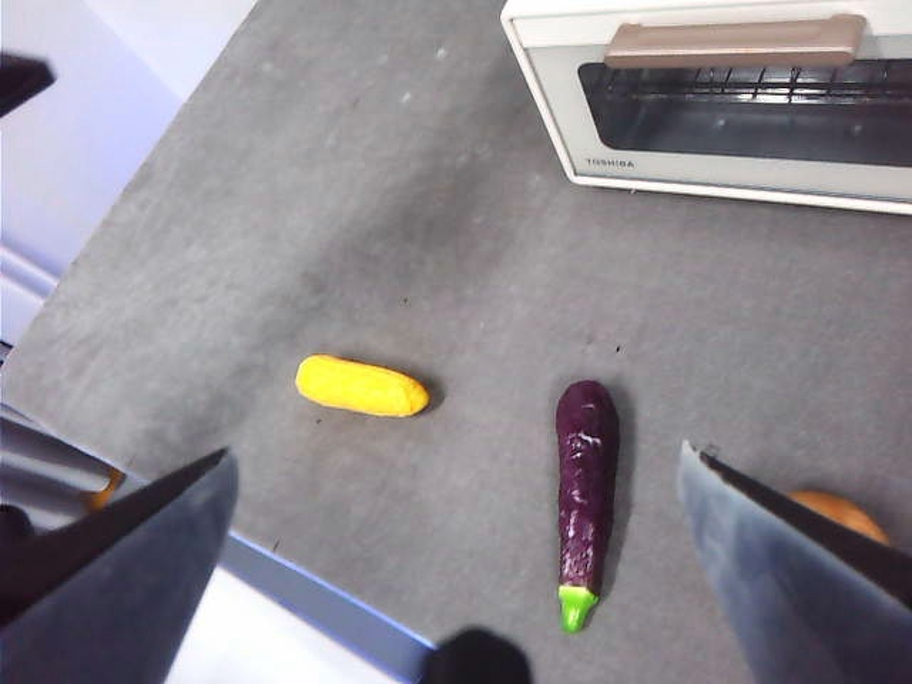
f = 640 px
[request] Along the viewing direction, how far away is the eggplant?
[reply] ~43.1 centimetres
[request] what correction lines the end effector up with the eggplant? horizontal and vertical
[reply] Right 8.0 centimetres, then down 17.0 centimetres
[request] How should I move, left or right, to get my gripper in line with the corn?
[reply] Left
